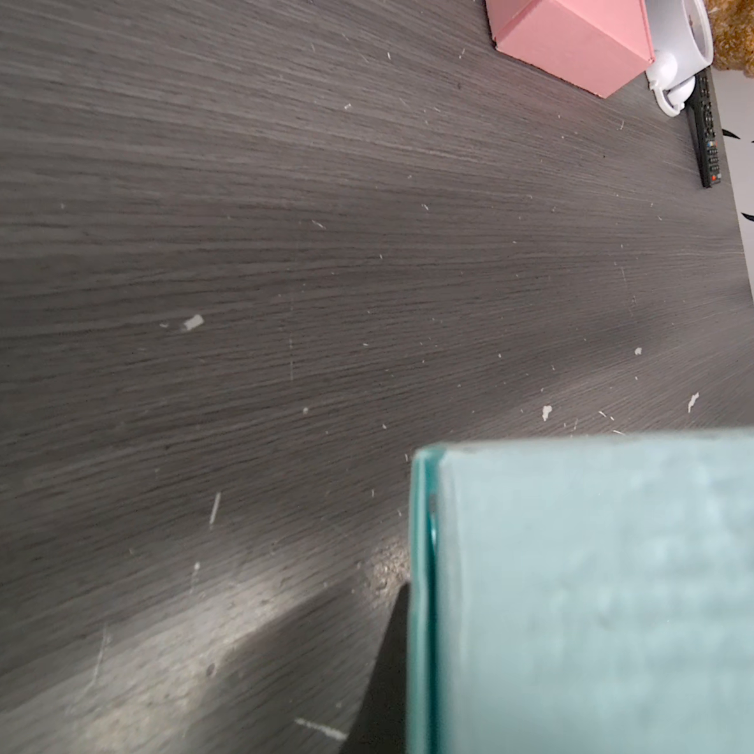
[request] How far am I from the pink box at pixel (583, 41), measured at the fingertips? Reply in plain English.
[reply] Straight-line range from the fingertips to the pink box at pixel (583, 41): 13.0 in.
